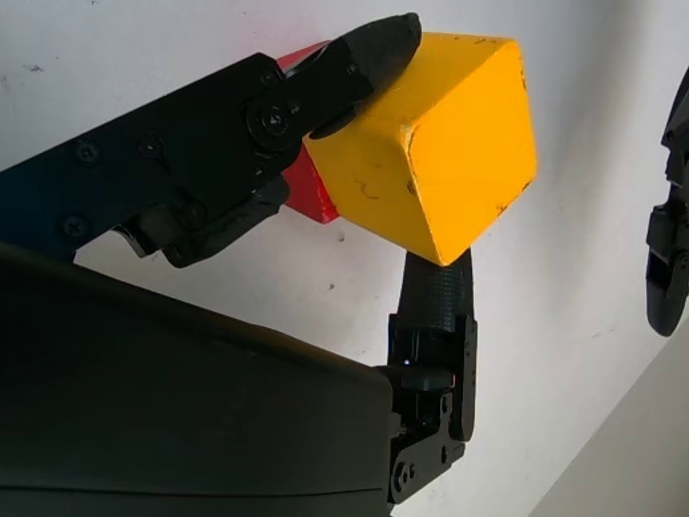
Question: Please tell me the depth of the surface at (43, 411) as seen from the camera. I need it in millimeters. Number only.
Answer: 53

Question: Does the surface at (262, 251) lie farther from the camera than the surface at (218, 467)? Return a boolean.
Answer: True

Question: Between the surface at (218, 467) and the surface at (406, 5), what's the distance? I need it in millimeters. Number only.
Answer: 218

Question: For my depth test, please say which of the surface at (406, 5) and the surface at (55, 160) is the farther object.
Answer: surface at (406, 5)

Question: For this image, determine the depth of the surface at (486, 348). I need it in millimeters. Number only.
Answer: 406

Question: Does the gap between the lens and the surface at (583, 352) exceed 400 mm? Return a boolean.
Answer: True

